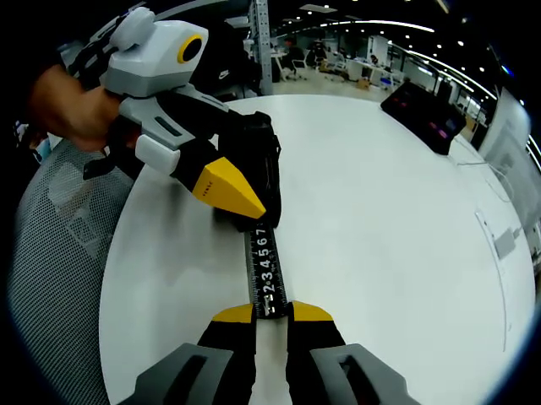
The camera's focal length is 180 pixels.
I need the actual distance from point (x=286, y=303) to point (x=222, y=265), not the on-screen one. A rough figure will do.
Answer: 71 mm
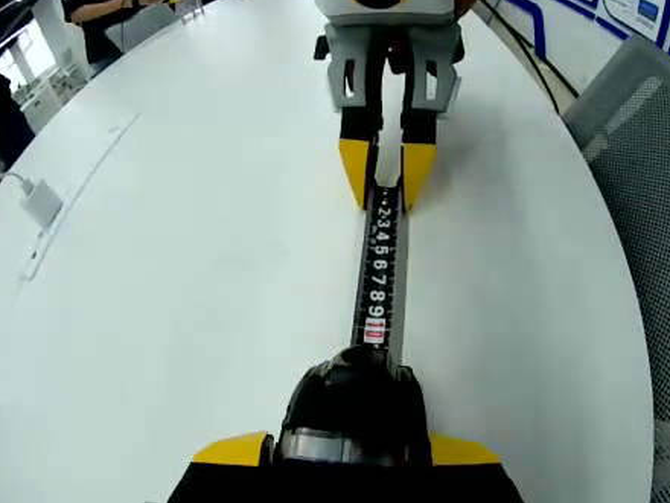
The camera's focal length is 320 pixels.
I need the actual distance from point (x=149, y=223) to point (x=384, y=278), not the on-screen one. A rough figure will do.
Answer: 212 mm
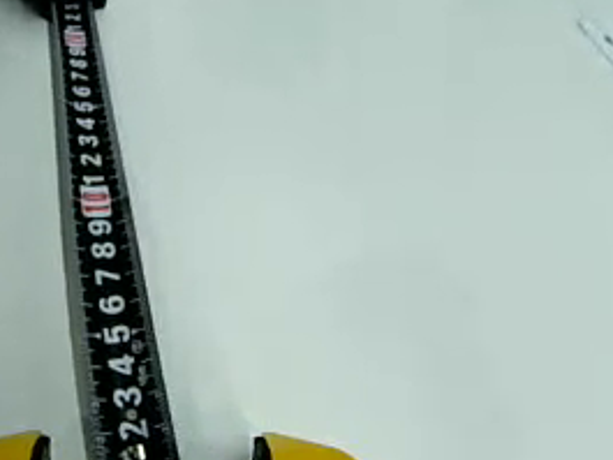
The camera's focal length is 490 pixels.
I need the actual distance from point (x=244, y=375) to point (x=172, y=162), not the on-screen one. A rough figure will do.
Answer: 88 mm
